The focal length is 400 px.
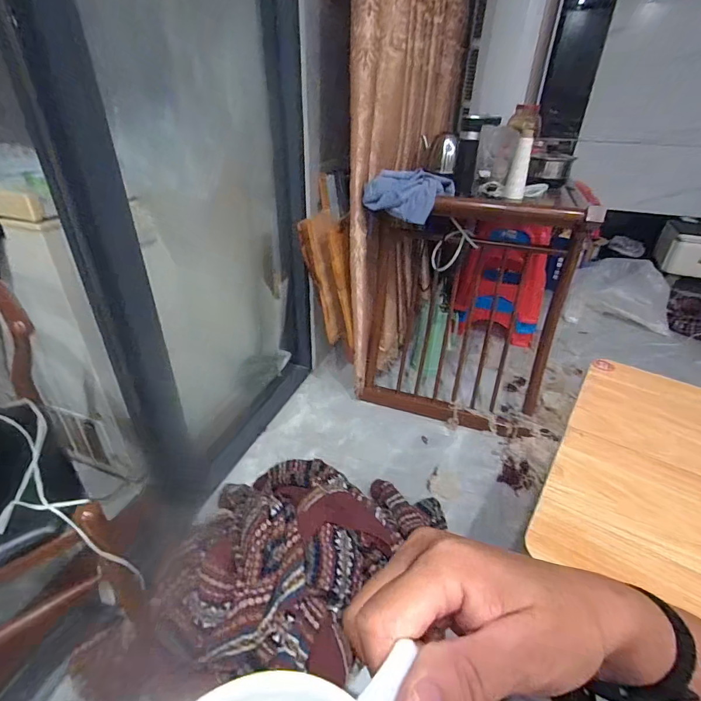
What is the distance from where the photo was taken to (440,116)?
63.04 inches

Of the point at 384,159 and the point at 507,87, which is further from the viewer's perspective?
the point at 507,87

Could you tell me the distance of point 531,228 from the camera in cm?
136.2

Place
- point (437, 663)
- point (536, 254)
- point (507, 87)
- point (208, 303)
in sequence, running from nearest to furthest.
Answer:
1. point (437, 663)
2. point (208, 303)
3. point (536, 254)
4. point (507, 87)

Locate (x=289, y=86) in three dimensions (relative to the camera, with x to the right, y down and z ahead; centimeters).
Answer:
(-16.2, -70.1, 106.2)

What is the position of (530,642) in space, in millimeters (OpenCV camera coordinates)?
(67, 109, 149)

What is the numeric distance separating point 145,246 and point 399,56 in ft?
2.57

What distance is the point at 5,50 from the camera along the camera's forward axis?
0.57 meters

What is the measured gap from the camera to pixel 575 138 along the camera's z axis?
174.9 cm

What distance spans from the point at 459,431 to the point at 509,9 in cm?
151.5

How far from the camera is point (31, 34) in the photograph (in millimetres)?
537

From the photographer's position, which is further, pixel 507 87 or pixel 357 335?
pixel 507 87

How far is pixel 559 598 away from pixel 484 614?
0.111ft

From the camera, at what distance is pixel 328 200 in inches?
48.62

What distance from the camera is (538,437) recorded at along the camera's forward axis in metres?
1.15

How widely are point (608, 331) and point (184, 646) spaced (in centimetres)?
167.2

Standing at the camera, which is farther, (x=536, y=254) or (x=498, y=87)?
(x=498, y=87)

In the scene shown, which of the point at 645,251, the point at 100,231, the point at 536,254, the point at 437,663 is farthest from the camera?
the point at 645,251

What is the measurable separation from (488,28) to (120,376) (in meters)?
1.74

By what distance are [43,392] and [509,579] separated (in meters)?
1.17

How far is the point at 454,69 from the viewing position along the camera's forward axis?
1587mm

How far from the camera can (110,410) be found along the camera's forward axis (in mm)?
996

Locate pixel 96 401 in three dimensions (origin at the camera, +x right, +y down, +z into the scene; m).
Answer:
(-0.621, 0.125, 0.976)
